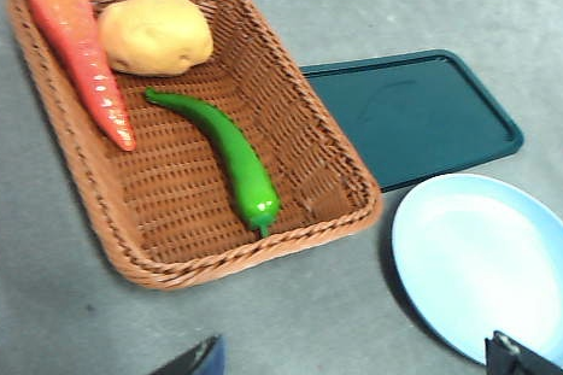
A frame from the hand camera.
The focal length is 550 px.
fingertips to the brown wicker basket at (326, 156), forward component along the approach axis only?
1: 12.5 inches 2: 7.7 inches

1

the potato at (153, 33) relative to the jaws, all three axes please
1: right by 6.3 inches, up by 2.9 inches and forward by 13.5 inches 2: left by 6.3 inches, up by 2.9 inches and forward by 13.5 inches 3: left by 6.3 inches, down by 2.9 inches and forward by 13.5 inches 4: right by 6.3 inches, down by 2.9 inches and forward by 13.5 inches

2

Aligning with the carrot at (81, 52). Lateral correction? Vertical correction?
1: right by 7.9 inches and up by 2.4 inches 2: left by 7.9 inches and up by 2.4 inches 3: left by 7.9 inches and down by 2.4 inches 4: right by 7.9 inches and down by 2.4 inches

2

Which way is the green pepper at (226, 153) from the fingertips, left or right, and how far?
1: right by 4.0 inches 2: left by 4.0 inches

2

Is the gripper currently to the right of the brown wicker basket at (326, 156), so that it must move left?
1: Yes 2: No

1

